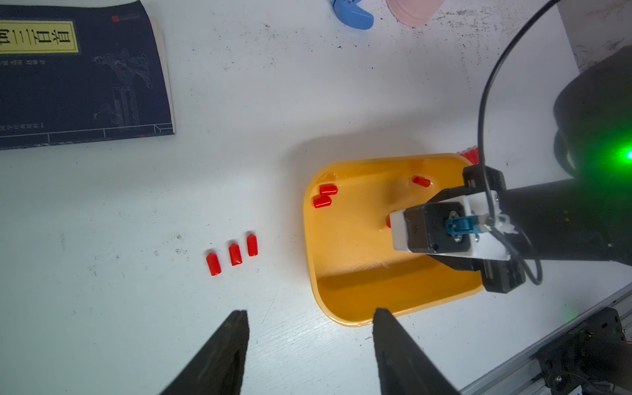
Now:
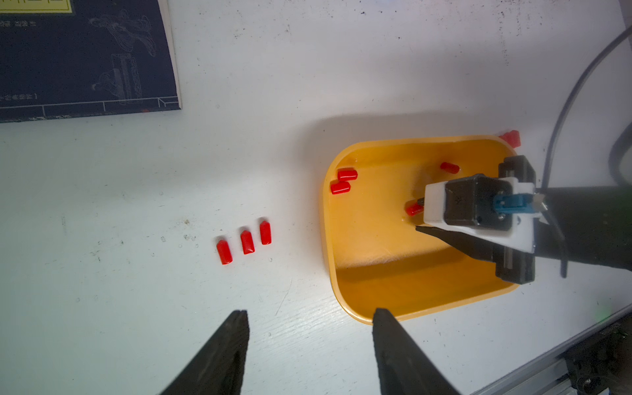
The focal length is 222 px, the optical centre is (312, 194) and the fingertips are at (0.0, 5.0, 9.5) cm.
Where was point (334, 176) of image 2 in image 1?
[316, 192]
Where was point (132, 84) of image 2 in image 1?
[130, 113]
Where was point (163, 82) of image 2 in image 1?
[159, 111]
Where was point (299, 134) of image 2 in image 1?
[283, 154]
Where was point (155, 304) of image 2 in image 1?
[148, 315]
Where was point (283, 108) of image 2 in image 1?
[268, 131]
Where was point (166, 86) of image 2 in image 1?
[161, 114]
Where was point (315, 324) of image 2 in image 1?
[300, 331]
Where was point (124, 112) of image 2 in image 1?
[123, 137]
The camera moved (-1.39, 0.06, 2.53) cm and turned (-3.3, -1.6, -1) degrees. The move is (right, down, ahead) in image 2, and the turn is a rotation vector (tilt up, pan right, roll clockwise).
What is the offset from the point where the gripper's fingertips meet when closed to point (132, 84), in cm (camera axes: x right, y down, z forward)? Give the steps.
Same point in image 1: (130, 113)
Lens distortion: small, but non-square pixels can throw off triangulation
Depth: about 22.2 cm
Right of the camera: about -18.1 cm
Down from the camera: about -10.4 cm
Offset = (right, down, depth) - fingertips = (-18.1, -10.4, 22.2) - (0.0, 5.0, 9.5) = (-18.1, -15.4, 12.7) cm
Would closing now pinch that exact spot? no
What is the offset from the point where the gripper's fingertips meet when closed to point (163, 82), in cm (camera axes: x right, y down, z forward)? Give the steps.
Same point in image 1: (159, 111)
Lens distortion: small, but non-square pixels can throw off triangulation
Depth: about 22.8 cm
Right of the camera: about -15.4 cm
Down from the camera: about -10.8 cm
Offset = (right, down, depth) - fingertips = (-15.4, -10.8, 22.8) - (0.0, 5.0, 9.5) = (-15.4, -15.8, 13.3) cm
Would closing now pinch that exact spot? no
